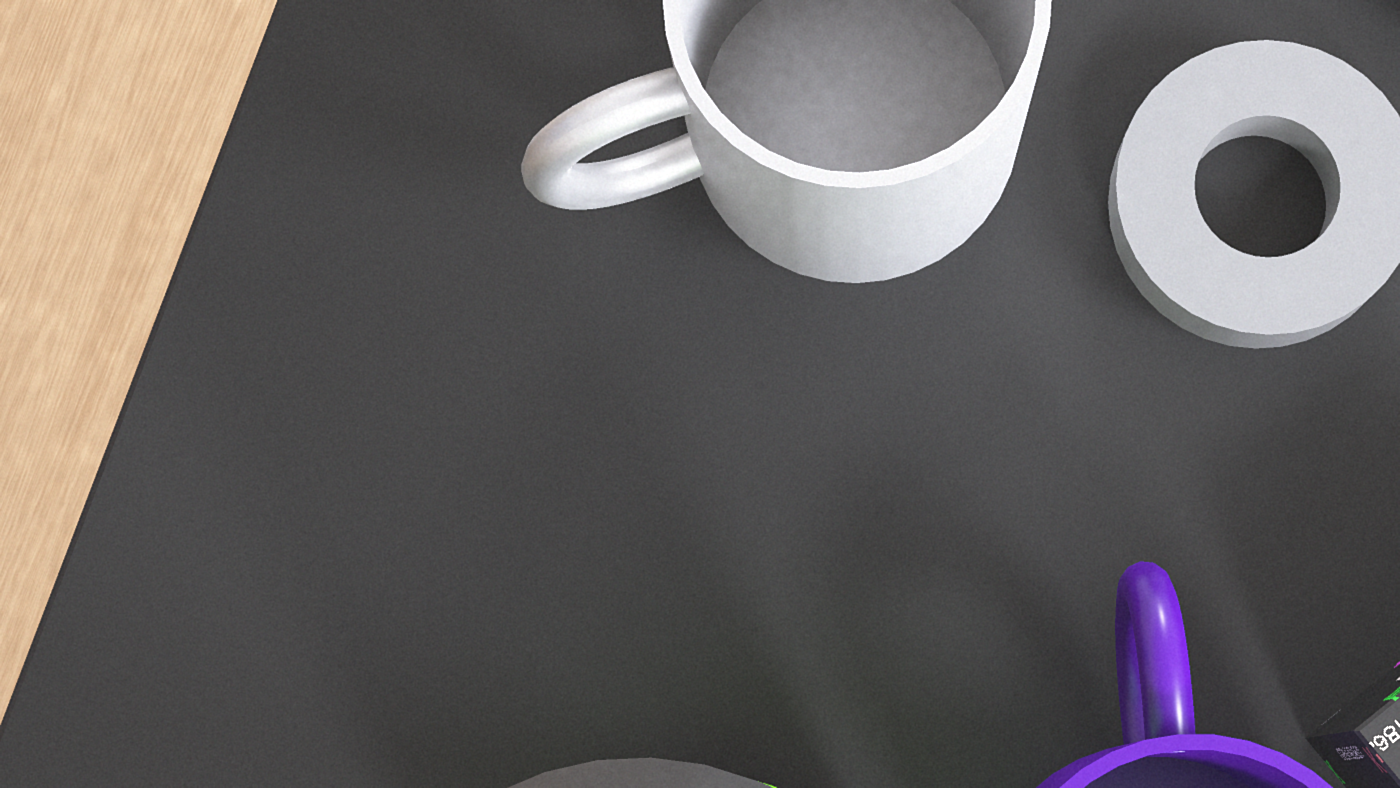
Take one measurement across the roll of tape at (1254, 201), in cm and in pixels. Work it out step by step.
Actual span ≈ 6.8 cm
Endpoints: (1254, 41), (1254, 347)
Span in the image = 347 − 41 = 306 px
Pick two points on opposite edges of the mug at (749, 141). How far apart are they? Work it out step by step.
Actual span ≈ 9.9 cm
Endpoints: (531, 141), (1018, 141)
Span in the image = 1018 − 531 = 487 px
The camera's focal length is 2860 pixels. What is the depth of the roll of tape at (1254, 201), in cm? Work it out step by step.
Depth = focal length × actual span ÷ span in the image = 2860 × 6.8 ÷ 306 = 63.6 cm
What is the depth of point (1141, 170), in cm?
63.2
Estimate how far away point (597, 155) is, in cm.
65.8
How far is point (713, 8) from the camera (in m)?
0.622
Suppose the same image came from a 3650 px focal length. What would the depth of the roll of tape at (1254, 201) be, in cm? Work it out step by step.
Depth = focal length × actual span ÷ span in the image = 3650 × 6.8 ÷ 306 = 81.1 cm
